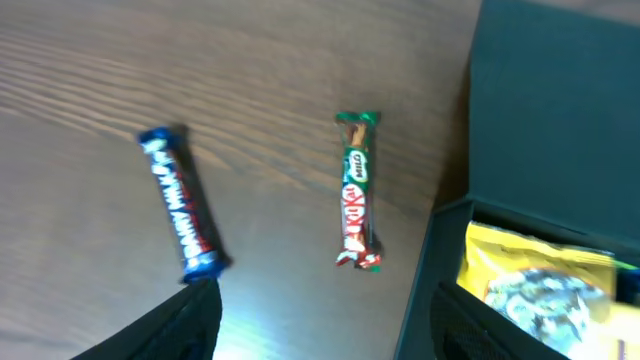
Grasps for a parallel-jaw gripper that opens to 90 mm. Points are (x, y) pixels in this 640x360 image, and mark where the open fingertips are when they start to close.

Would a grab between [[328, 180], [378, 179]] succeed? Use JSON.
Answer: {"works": true}

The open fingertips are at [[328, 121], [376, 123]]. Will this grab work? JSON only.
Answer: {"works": false, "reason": "off_balance"}

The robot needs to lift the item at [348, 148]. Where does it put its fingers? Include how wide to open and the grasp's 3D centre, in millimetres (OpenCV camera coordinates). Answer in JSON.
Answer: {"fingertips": [[328, 190], [378, 190]], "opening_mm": 44, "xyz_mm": [27, 9, 289]}

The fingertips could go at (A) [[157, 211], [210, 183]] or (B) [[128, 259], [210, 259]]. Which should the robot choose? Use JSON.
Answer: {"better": "A", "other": "finger_hits_object"}

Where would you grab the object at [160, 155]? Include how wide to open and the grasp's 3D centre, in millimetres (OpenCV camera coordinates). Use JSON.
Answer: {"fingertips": [[162, 211], [208, 193]], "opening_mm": 44, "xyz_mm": [-123, 20, 291]}

